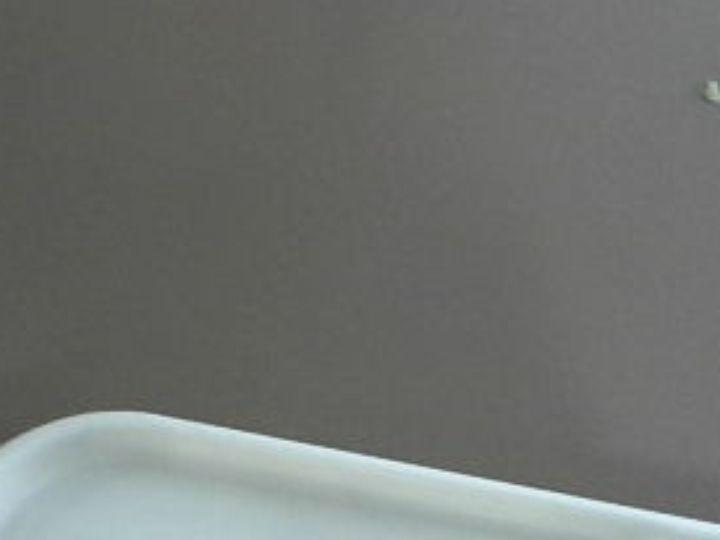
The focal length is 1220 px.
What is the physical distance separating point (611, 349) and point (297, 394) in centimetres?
6.2

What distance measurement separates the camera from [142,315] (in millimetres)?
229

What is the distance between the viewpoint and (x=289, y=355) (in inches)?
9.11

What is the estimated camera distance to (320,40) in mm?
237

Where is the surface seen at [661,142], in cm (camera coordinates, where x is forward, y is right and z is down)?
(24.3, 6.1, -2.6)

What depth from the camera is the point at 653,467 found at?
0.238m

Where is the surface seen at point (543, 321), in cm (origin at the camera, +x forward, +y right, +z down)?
(23.8, 3.6, 1.0)

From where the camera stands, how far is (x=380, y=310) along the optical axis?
234 mm

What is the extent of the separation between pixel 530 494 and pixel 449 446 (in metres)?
0.018

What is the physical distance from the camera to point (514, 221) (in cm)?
23.9

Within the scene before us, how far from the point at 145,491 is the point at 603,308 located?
0.094 m

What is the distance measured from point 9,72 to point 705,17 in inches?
5.45

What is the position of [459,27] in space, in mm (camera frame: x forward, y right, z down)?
(240, 20, -48)

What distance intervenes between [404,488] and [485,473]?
16 millimetres

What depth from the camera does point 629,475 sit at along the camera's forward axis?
0.237 meters

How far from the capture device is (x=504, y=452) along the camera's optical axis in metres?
0.235

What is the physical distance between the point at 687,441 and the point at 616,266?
0.122 feet

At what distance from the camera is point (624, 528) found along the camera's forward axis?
23.4 centimetres
